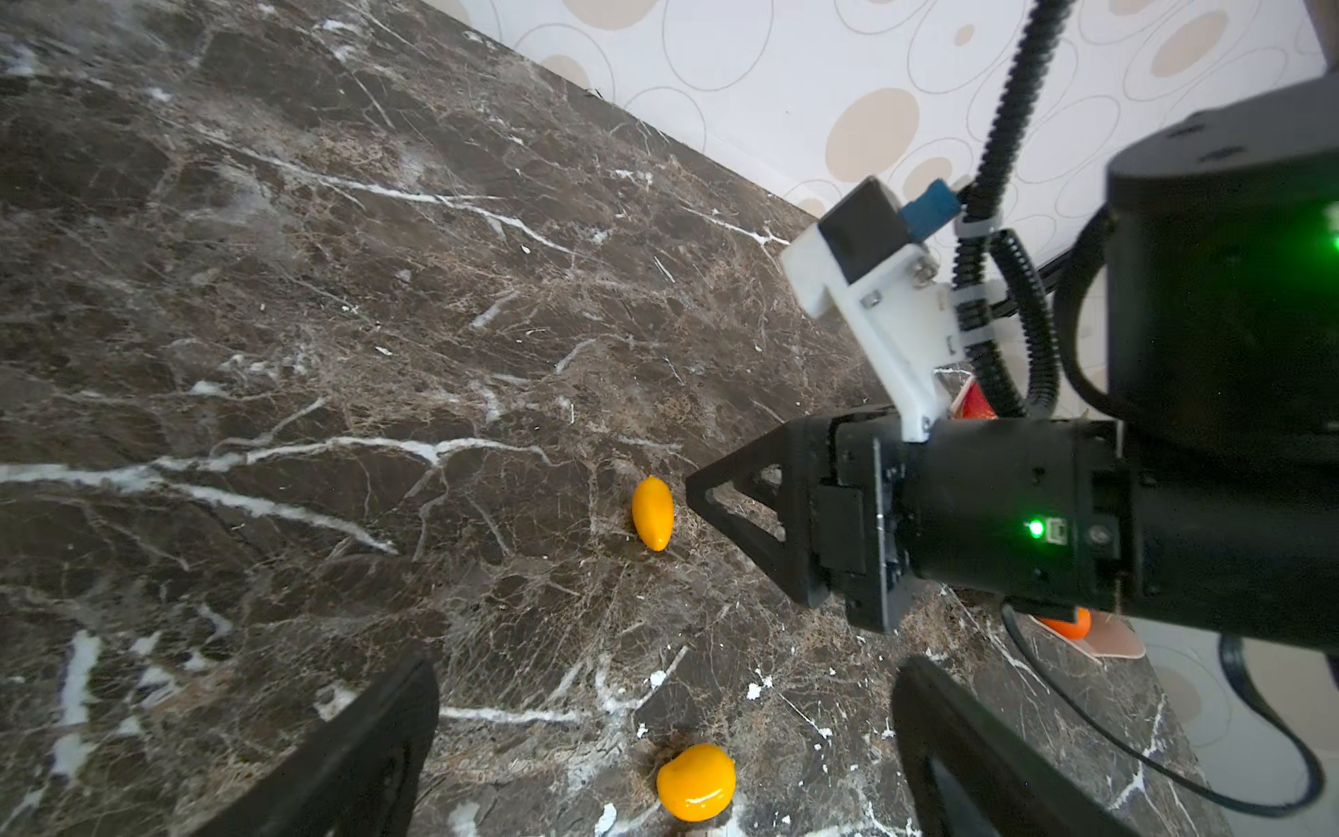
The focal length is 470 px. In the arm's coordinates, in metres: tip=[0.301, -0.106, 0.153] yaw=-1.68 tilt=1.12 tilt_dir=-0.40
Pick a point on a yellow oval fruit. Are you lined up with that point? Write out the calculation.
Yellow oval fruit: at (653, 503)
Spot straight below the gripper: (485, 717)
Offset right in the picture: about 0.067 m
Offset up in the picture: about 0.095 m
Picture right, in the arm's axes = (cos(yaw), sin(yaw)) = (cos(-1.68), sin(-1.68)) = (-0.109, -0.994)
Picture up, in the arm's axes = (-sin(yaw), cos(yaw)) = (0.994, -0.109)
Move = offset right * picture right + offset up * picture up = 0.067 * (-0.109, -0.994) + 0.095 * (0.994, -0.109) = (0.087, -0.077) m
New position = tip + move = (0.301, -0.106) + (0.087, -0.077) = (0.388, -0.183) m
Length of the move = sqrt(0.087^2 + (-0.077)^2) = 0.116 m
Lined up (within 0.02 m)? 0.116 >= 0.02, so no
